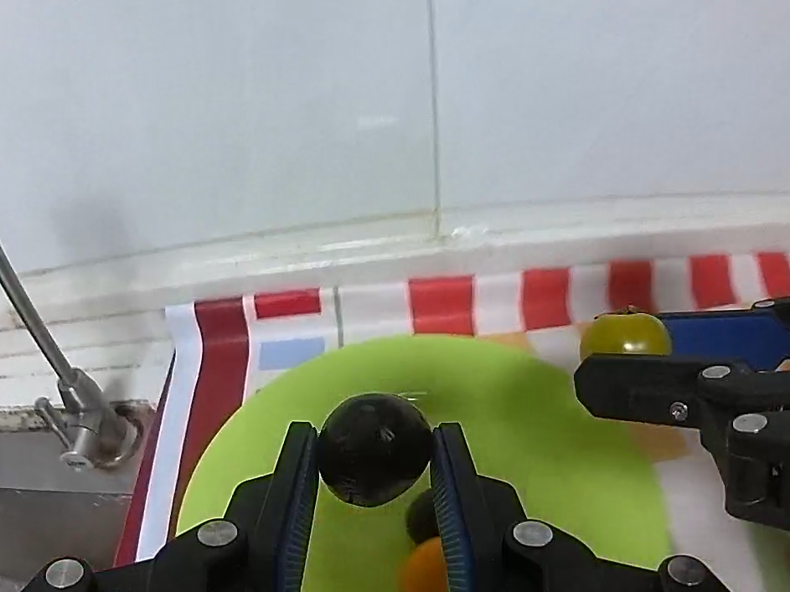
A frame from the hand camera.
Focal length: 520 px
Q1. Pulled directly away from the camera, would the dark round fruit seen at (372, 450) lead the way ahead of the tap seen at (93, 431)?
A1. No.

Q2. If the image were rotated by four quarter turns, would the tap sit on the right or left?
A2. Left.

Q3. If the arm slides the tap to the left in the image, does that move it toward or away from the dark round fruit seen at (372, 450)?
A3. Away from.

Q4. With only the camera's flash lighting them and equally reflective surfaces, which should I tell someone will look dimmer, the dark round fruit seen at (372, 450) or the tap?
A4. The tap.

